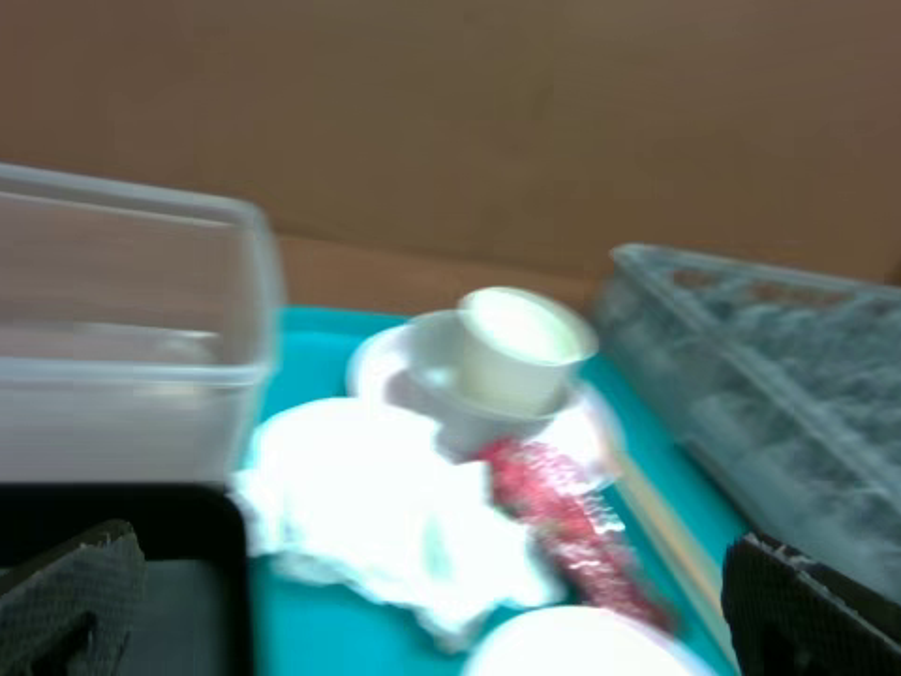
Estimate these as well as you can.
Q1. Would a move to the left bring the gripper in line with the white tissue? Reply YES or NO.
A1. YES.

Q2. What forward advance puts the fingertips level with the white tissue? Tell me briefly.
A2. About 14.7 cm, forward only.

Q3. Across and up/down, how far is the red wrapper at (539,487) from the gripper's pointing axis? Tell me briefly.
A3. It's 5.6 cm right and 14.1 cm down.

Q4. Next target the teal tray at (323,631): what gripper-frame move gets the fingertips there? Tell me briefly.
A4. Go 4.8 cm left, 15.9 cm down and 11.1 cm forward.

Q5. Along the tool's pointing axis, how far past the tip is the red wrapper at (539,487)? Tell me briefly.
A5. Approx. 18.6 cm.

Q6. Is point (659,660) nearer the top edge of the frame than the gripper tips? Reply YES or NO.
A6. NO.

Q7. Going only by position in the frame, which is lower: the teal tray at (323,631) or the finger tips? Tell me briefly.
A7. In the frame, the teal tray at (323,631) appears lower than the finger tips.

